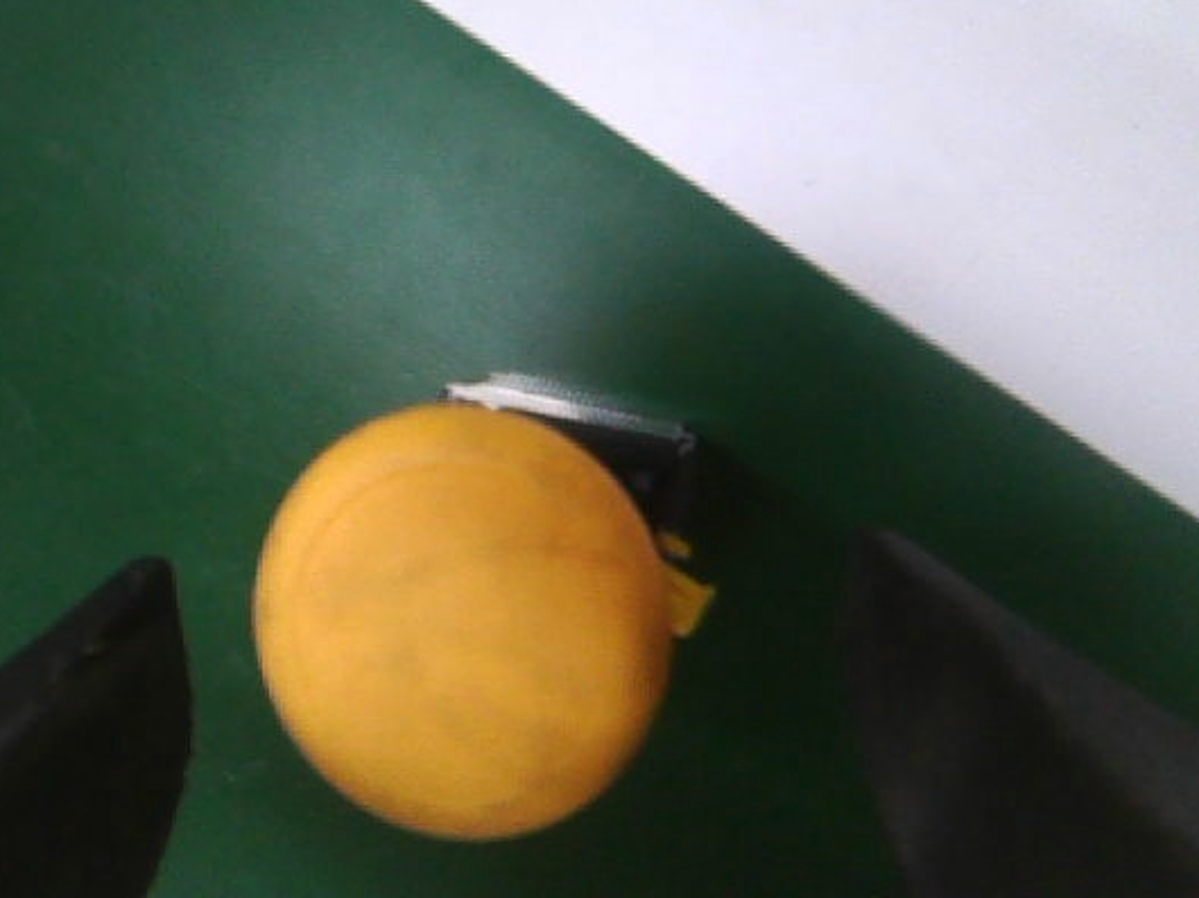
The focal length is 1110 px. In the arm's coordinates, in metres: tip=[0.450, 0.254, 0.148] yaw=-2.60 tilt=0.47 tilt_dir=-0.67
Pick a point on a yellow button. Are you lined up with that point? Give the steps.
Yellow button: at (460, 616)
Where the gripper would land: (530, 635)
Gap right in the image ≈ -0.003 m
Gap up in the image ≈ 0.004 m
Image right, in the arm's axes = (cos(yaw), sin(yaw)) = (cos(-2.60), sin(-2.60)) = (-0.857, -0.516)
Image up, in the arm's axes = (-sin(yaw), cos(yaw)) = (0.516, -0.857)
Move = gap right * image right + gap up * image up = -0.003 * (-0.857, -0.516) + 0.004 * (0.516, -0.857) = (0.005, -0.002) m
Goal = tip + move = (0.450, 0.254) + (0.005, -0.002) = (0.455, 0.252) m
Distance to move = sqrt(0.005^2 + (-0.002)^2) = 0.005 m
Lined up (within 0.02 m)? 0.005 < 0.02, so yes
